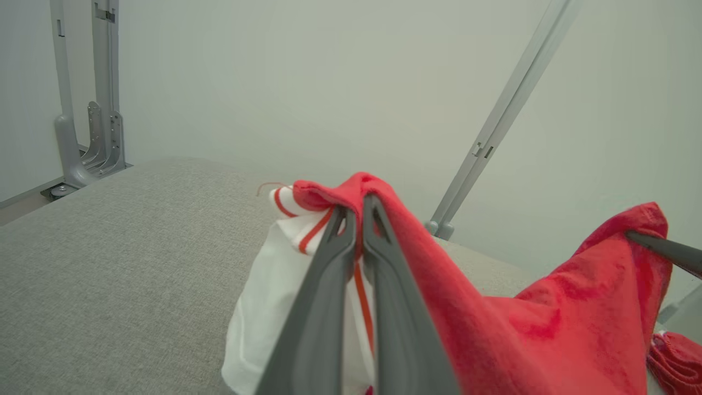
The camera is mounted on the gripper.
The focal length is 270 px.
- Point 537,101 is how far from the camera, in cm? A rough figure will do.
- 63 centimeters.
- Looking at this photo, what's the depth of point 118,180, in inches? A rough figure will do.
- 14 inches.
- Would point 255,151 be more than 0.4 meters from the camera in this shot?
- Yes.
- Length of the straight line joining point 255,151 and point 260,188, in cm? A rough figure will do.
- 36 centimeters.
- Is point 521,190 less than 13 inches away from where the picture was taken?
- No.
